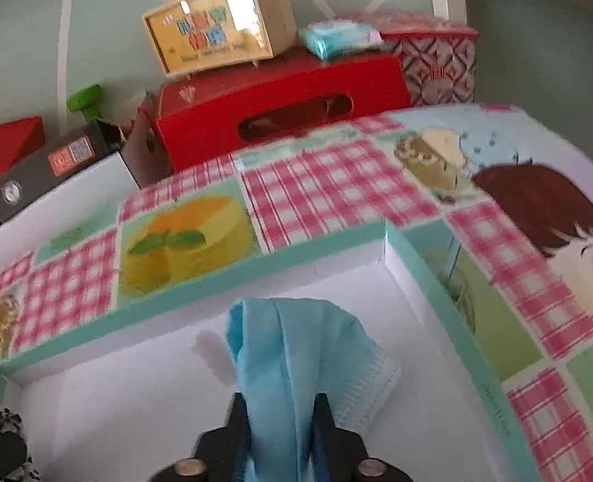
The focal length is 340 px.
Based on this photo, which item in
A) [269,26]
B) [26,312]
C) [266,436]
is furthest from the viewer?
[269,26]

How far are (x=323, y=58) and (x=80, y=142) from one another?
332 millimetres

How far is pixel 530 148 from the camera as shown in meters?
0.26

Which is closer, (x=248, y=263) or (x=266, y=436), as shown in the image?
(x=266, y=436)

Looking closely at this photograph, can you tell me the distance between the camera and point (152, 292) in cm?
22.3

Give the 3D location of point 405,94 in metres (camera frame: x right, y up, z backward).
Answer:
(0.152, 0.212, -0.433)

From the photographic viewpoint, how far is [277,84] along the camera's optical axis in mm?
400

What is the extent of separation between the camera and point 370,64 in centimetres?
41.1

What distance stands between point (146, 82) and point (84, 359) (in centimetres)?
56.3

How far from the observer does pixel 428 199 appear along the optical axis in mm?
237

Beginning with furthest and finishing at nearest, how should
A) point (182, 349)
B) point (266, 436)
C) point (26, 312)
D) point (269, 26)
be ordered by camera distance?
point (269, 26)
point (26, 312)
point (182, 349)
point (266, 436)

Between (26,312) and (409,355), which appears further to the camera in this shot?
(26,312)

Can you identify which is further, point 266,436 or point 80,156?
point 80,156

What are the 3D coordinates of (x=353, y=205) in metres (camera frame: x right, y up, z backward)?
(0.041, 0.026, -0.244)

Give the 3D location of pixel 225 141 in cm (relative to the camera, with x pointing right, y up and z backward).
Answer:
(-8.6, 12.6, -40.6)

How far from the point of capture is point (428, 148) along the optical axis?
0.938 feet

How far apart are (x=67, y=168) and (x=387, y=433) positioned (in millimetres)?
425

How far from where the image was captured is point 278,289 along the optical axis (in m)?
0.19

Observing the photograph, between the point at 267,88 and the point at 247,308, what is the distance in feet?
1.18

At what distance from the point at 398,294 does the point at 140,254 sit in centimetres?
19.7

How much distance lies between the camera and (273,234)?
0.781ft

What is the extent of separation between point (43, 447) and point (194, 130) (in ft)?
1.21

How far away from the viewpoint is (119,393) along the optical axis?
0.16 meters
